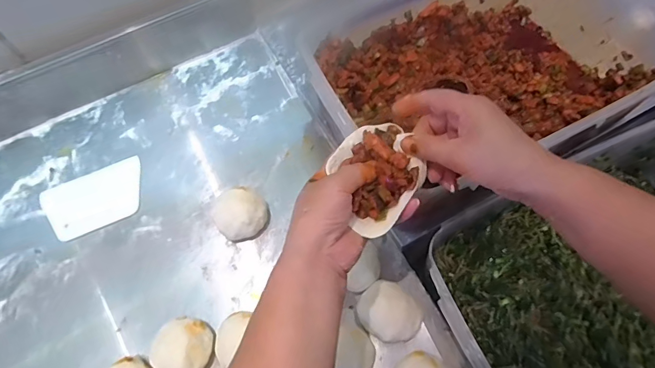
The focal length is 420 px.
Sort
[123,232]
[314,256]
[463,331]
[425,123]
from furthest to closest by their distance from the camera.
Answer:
1. [123,232]
2. [463,331]
3. [425,123]
4. [314,256]

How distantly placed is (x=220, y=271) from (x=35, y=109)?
43.2 centimetres

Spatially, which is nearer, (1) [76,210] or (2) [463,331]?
(2) [463,331]

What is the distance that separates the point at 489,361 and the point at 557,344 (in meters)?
0.072

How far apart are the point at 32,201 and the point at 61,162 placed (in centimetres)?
7.1

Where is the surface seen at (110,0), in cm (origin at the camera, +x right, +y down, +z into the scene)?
(-37.2, -31.4, 71.1)

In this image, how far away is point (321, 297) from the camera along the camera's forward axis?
305mm

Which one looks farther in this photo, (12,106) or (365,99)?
(12,106)

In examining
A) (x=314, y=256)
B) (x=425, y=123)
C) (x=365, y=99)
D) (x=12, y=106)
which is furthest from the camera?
(x=12, y=106)

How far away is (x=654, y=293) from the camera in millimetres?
281

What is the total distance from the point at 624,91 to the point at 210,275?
2.029 ft

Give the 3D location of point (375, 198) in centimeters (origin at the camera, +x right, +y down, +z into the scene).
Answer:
(4.1, 1.3, 35.1)

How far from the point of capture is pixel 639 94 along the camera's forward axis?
0.465 m

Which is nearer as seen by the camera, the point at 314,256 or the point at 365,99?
the point at 314,256

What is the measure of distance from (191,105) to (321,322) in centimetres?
50.3

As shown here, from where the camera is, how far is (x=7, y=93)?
0.633 m

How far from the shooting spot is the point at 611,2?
574 millimetres

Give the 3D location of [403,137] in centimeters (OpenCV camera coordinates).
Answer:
(6.7, -4.1, 36.5)

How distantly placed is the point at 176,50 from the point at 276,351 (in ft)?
1.992

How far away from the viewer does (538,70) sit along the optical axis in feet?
1.938

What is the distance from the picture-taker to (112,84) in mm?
712

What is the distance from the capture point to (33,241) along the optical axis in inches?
23.50

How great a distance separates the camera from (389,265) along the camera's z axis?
0.560m
